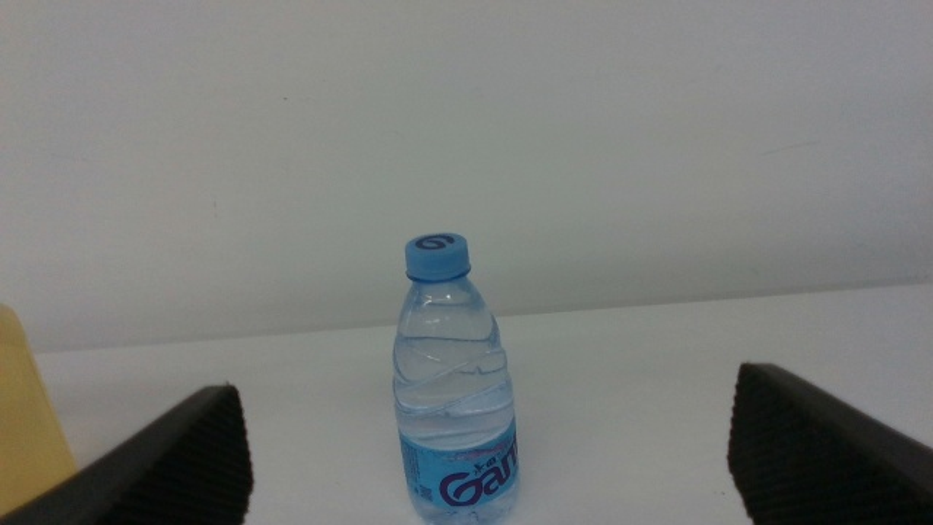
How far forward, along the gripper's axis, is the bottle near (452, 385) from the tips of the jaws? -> Still 180 mm.
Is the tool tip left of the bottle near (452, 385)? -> No
